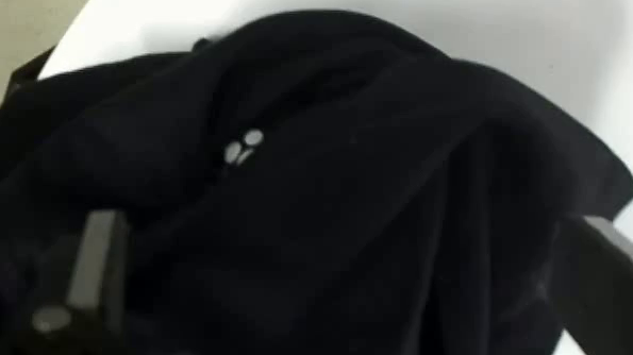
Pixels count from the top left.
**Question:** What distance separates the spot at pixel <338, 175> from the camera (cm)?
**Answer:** 24.2 cm.

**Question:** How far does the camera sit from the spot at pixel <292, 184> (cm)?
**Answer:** 24.1 cm.

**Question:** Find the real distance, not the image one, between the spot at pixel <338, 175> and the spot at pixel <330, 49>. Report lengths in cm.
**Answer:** 5.4 cm.

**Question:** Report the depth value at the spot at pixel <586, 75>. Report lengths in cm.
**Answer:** 32.3 cm.

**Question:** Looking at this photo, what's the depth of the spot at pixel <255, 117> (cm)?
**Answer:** 26.7 cm.

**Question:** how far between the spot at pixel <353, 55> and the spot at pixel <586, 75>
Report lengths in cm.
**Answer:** 10.5 cm.

